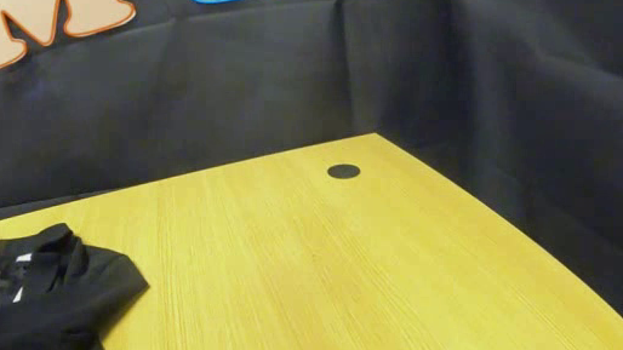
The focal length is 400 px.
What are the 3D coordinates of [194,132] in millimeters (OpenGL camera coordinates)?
(-237, 106, -807)

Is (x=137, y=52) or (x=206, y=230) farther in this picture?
(x=137, y=52)

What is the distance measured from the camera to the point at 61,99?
725 mm

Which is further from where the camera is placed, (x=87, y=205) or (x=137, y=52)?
(x=137, y=52)

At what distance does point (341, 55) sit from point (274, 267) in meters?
0.558

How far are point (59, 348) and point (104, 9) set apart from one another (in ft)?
2.386

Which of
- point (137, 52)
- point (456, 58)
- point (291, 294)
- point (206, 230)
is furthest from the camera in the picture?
point (456, 58)

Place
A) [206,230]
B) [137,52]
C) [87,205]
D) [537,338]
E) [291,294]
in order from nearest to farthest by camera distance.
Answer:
1. [537,338]
2. [291,294]
3. [206,230]
4. [87,205]
5. [137,52]

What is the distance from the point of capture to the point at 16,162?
0.739m

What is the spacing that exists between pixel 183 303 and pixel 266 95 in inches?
21.53

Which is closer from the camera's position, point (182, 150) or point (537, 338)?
point (537, 338)

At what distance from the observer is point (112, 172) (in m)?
0.803

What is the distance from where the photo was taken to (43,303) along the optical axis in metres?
0.315

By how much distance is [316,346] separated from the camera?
0.311m

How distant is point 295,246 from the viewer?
46.2cm

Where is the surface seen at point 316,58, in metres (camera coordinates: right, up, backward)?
(0.021, 0.271, -0.794)

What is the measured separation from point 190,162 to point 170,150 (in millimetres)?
53

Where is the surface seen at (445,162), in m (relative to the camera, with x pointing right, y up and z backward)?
(0.333, 0.045, -0.957)

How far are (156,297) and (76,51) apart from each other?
63.6 centimetres

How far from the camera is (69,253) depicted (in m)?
0.452

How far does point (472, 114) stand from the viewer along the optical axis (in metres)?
0.901

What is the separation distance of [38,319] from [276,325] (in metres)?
0.234

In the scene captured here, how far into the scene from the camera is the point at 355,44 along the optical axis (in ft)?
2.627
